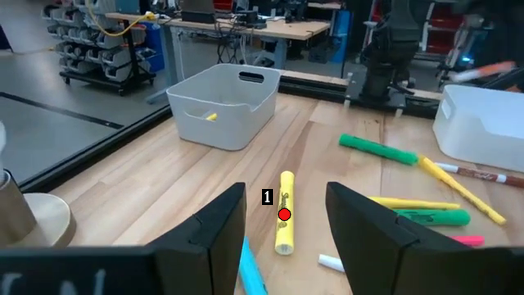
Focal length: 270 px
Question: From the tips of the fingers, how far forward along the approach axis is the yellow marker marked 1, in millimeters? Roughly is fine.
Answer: about 153 mm

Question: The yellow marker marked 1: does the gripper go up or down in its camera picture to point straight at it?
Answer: down

